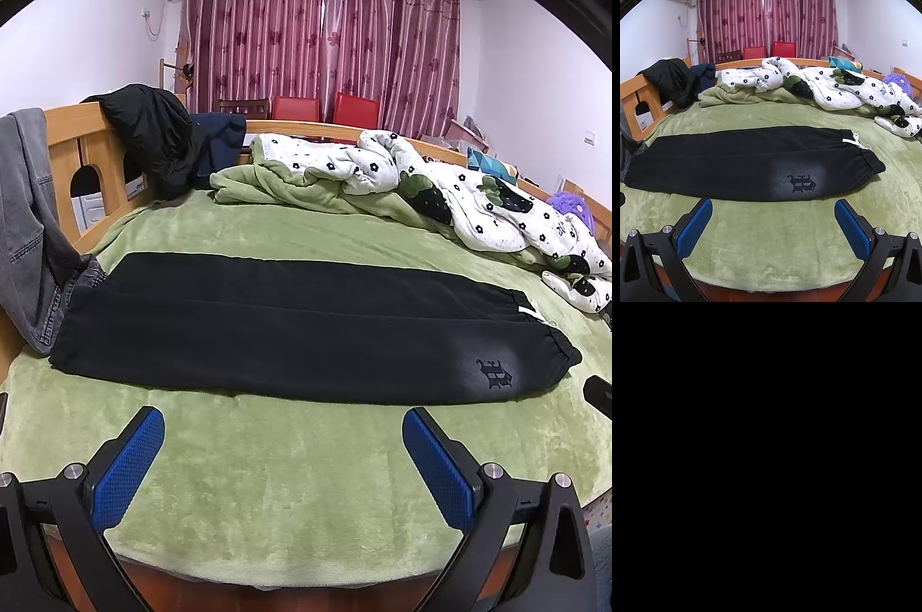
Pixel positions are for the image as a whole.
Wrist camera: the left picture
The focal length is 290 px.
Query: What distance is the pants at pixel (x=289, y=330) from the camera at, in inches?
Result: 16.1 inches
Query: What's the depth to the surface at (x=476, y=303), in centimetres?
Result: 54.4 centimetres
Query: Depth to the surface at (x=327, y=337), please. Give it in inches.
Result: 16.0 inches
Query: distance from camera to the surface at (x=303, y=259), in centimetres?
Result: 59.6 centimetres
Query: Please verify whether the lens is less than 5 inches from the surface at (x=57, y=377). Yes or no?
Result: no
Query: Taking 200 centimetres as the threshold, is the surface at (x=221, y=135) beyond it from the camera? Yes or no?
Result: no
